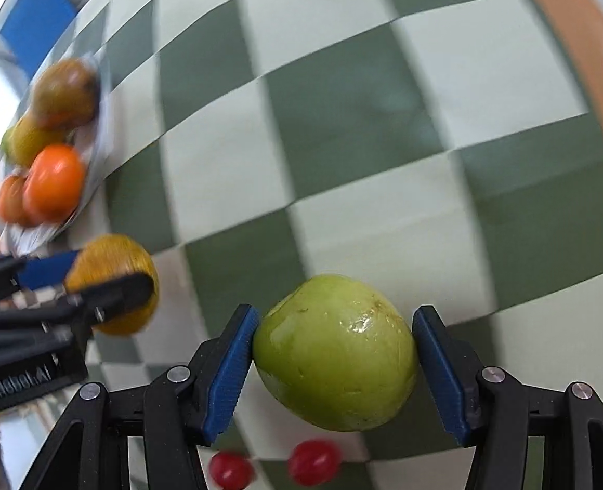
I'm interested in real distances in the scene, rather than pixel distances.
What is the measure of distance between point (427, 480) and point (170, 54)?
324 mm

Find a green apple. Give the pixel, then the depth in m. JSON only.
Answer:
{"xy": [335, 352], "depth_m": 0.091}

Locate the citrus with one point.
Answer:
[113, 257]

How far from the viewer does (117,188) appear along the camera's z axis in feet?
0.703

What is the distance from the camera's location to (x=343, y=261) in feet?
0.486

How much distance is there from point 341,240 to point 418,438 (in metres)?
0.113

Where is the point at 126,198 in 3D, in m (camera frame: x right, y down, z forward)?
(-0.130, -0.032, 0.210)

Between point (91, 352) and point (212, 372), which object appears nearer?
point (212, 372)

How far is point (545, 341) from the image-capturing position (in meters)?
0.112

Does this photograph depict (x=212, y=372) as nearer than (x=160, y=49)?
Yes

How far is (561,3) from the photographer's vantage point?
0.287 ft

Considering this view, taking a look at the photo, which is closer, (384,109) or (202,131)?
(384,109)

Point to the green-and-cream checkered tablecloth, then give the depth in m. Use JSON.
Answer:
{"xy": [337, 84], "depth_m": 0.143}

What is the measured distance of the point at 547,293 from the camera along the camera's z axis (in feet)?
0.364

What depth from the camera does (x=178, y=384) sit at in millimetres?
72

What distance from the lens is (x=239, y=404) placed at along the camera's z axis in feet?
0.595

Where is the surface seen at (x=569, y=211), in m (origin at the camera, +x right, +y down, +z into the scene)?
(0.117, -0.013, 0.104)

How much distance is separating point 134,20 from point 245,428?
342mm

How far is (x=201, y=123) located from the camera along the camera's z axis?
177 mm
